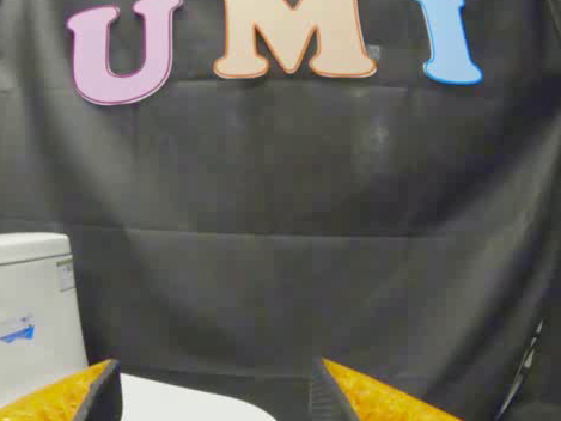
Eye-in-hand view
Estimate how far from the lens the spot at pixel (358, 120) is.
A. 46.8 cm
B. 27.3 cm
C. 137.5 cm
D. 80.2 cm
D
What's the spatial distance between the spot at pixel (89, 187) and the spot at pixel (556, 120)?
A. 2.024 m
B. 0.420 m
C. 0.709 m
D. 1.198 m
D
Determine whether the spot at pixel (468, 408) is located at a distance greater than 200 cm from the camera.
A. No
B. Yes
A
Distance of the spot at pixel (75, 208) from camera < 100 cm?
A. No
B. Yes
B
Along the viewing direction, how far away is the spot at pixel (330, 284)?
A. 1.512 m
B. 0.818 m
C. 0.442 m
B
